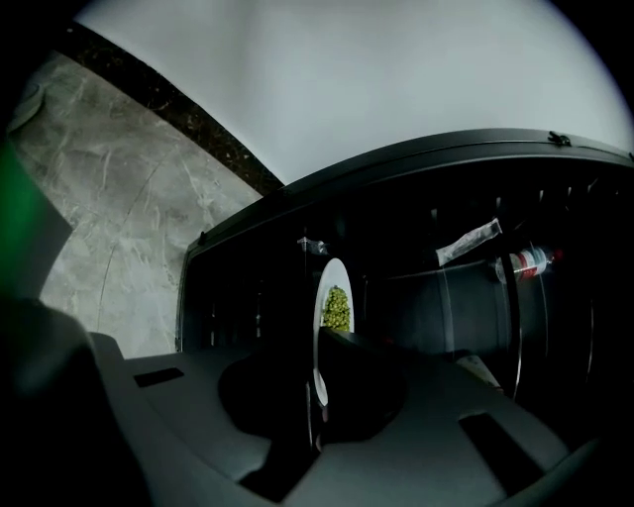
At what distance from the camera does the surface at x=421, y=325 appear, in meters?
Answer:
Approximately 0.269 m.
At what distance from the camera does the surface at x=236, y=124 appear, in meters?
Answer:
Approximately 0.257 m.
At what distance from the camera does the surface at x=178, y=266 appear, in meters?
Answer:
Approximately 0.214 m.
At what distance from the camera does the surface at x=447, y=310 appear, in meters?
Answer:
Approximately 0.248 m.
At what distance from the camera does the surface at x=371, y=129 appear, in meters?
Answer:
Approximately 0.276 m.
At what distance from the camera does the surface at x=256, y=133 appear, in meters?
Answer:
Approximately 0.284 m.
